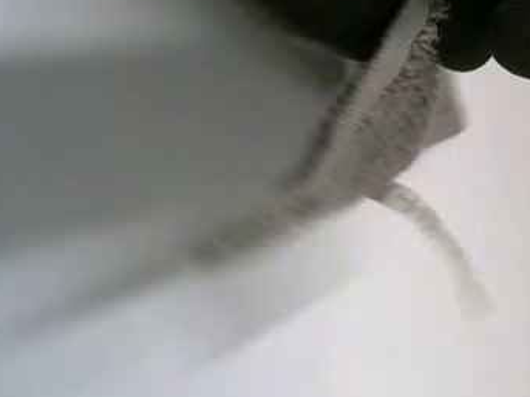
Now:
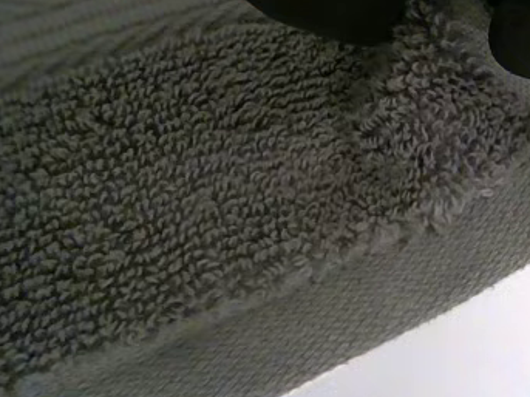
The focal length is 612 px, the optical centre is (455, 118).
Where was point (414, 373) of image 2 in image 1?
[319, 328]
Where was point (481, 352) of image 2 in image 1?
[365, 317]
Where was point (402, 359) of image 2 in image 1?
[311, 318]
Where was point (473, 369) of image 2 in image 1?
[360, 329]
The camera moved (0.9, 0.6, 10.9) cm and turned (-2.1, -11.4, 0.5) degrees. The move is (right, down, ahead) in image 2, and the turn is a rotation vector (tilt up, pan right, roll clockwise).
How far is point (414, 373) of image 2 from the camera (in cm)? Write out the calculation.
In image 1: (319, 328)
Lens distortion: small
With the camera's turn undone = (319, 328) rotated by (2.1, 11.4, -0.5) degrees = (445, 299)
Disparity in y = 299 - 373 = -74 px
Pixels from centre = 299 - 118 = 181 px
Depth = (focal length * move down - pixels from centre * move ahead) / disparity = (612 * 0.6 - 181 * 10.9) / (-74) = (367.2 - 1972.9) / (-74) = -1605.7 / (-74) = 21.7 cm
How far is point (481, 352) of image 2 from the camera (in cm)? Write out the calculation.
In image 1: (365, 317)
Lens distortion: small
With the camera's turn undone = (365, 317) rotated by (2.1, 11.4, -0.5) degrees = (489, 291)
Disparity in y = 291 - 352 = -61 px
Pixels from centre = 291 - 118 = 173 px
Depth = (focal length * move down - pixels from centre * move ahead) / disparity = (612 * 0.6 - 173 * 10.9) / (-61) = (367.2 - 1885.7) / (-61) = -1518.5 / (-61) = 24.9 cm
